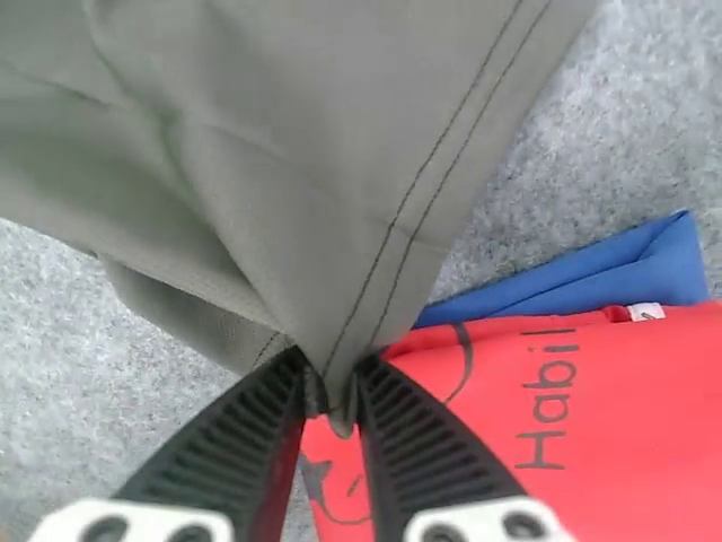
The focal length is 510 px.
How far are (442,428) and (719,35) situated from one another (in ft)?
0.552

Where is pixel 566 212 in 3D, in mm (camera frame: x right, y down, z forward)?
(79, -21, 194)

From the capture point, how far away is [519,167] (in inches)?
7.35

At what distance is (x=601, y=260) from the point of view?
0.625 feet

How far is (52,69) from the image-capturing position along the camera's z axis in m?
0.161

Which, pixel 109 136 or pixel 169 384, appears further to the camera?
pixel 169 384

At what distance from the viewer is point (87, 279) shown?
19.5 centimetres

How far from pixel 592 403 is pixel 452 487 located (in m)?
0.108

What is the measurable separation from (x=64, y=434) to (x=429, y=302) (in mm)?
166

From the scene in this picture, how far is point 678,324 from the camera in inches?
6.69

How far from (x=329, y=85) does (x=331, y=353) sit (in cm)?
8.4

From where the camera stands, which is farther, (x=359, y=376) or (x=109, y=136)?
(x=109, y=136)

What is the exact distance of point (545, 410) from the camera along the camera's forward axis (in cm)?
17.2

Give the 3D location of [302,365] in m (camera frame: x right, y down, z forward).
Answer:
(-0.014, 0.024, 0.127)

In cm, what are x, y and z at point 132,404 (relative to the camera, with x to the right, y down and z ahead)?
(-9.5, 5.8, 21.7)

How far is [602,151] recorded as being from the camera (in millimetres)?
186

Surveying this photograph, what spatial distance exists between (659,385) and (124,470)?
0.218 meters

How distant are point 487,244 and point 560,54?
0.227 ft

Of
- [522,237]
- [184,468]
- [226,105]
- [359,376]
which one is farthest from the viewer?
[522,237]

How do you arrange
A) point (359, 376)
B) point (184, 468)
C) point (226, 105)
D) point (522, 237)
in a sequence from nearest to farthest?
point (184, 468) < point (359, 376) < point (226, 105) < point (522, 237)

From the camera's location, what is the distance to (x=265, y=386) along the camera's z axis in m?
0.112

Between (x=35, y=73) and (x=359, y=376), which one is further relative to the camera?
(x=35, y=73)

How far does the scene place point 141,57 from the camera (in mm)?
157
